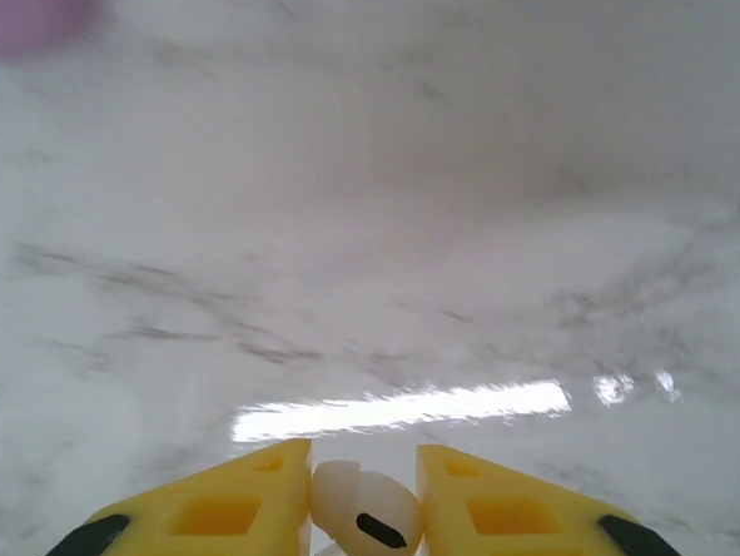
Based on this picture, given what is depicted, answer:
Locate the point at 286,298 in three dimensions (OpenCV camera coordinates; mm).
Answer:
(-29, 7, 172)

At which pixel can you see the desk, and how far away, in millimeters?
(363, 223), 160 millimeters

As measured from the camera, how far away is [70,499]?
0.21 m

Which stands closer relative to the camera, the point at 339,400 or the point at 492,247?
the point at 492,247

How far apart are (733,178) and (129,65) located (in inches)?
7.44

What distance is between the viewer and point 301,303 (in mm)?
171

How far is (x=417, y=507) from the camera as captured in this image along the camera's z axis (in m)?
0.09

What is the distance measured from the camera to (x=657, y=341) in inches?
6.02

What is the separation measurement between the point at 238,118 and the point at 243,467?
0.12 metres

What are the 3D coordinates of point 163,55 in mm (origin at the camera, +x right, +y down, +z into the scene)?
(-67, -73, 157)

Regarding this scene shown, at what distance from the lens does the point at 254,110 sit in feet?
0.51

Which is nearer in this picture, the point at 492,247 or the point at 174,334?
the point at 492,247

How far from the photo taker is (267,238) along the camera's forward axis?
167 millimetres

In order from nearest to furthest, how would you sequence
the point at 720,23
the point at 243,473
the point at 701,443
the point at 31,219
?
1. the point at 243,473
2. the point at 720,23
3. the point at 701,443
4. the point at 31,219

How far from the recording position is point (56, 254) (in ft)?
0.60

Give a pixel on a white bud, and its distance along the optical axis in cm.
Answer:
(361,514), 8.2 cm

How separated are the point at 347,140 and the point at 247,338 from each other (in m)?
0.08

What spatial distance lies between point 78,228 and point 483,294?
14.8 centimetres

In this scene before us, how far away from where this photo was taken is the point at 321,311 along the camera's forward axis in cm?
17.0
